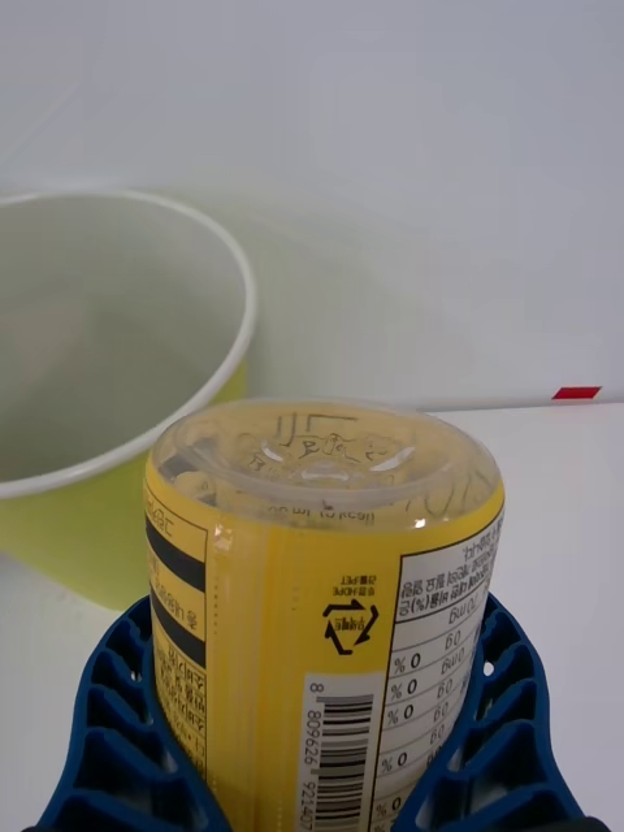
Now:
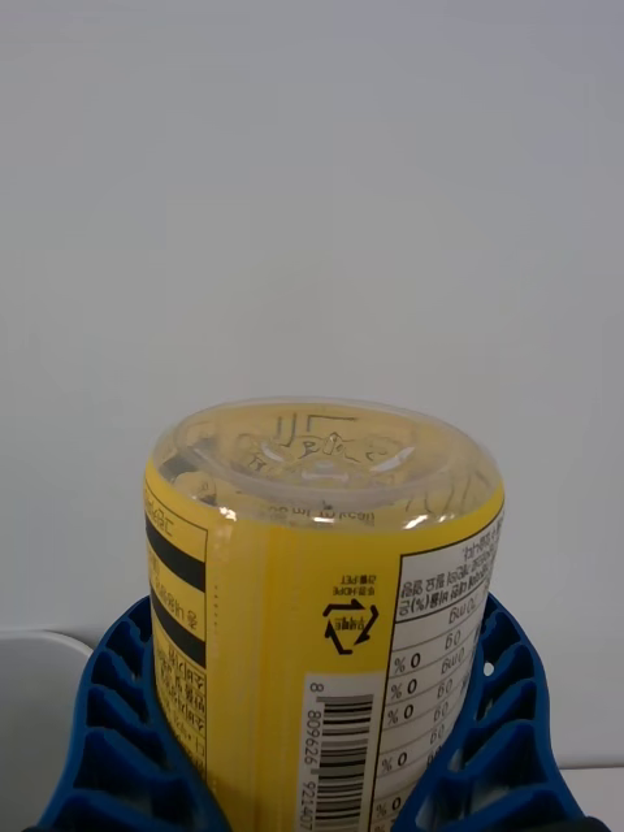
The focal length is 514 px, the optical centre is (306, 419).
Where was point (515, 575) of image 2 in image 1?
[347, 127]
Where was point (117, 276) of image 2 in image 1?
out of view
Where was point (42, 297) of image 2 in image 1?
out of view
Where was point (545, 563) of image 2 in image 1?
[383, 108]
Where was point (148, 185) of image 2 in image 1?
out of view
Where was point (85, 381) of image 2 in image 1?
out of view
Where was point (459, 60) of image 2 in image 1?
out of view
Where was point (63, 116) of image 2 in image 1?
out of view
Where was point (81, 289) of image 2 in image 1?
out of view
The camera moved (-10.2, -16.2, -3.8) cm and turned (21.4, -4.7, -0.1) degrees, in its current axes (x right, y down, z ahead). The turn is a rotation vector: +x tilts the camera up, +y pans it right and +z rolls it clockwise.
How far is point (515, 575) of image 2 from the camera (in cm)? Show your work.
Match in image 1: (347, 127)
Lens distortion: small
With the camera's turn undone = (347, 127) rotated by (-21.4, 4.7, 0.1) degrees = (383, 344)
Shift in y = 344 - 575 = -231 px
Pixels from centre = 344 - 419 = -75 px
Depth = (focal length * move down - pixels from centre * move ahead) / shift = (514 * (-16.2) - (-75) * (-3.8)) / (-231) = (-8326.8 - 285) / (-231) = -8611.8 / (-231) = 37.3 cm
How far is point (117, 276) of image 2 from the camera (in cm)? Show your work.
Match in image 1: out of view, so can't triangulate
Depth by eye ≈ 26.1 cm
